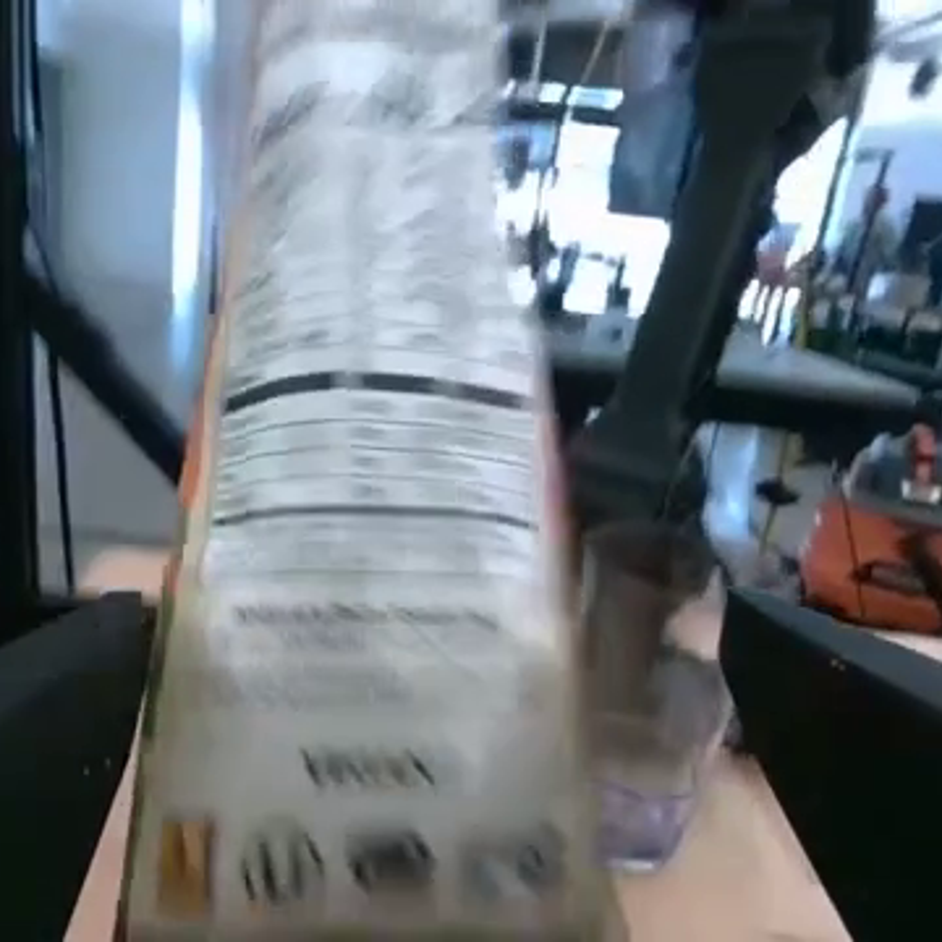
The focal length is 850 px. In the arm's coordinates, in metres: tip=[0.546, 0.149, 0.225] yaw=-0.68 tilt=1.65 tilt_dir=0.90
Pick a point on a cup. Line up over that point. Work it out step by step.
Cup: at (660, 705)
Going straight down, the gripper lands at: (449, 620)
Gap right in the image ~ 0.134 m
Gap up in the image ~ 0.233 m (as if seen from straight overhead; perspective puts the point's pixel below the landing spot)
Image right, in the arm's axes = (cos(yaw), sin(yaw)) = (cos(-0.68), sin(-0.68)) = (0.778, -0.629)
Image up, in the arm's axes = (-sin(yaw), cos(yaw)) = (0.629, 0.778)
Move = gap right * image right + gap up * image up = 0.134 * (0.778, -0.629) + 0.233 * (0.629, 0.778) = (0.251, 0.097) m
Target = tip + move = (0.546, 0.149) + (0.251, 0.097) = (0.797, 0.246) m
Distance to move = sqrt(0.251**2 + 0.097**2) = 0.269 m
Already lined up (within 0.02 m)? 0.269 >= 0.02, so no
